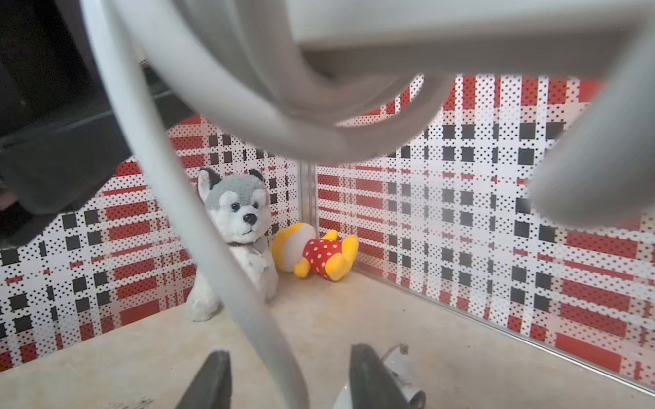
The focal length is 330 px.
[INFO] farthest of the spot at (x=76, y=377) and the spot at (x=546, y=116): the spot at (x=546, y=116)
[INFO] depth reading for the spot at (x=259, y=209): 0.529 m
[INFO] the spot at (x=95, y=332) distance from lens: 0.542 m
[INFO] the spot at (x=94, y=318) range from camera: 0.537 m
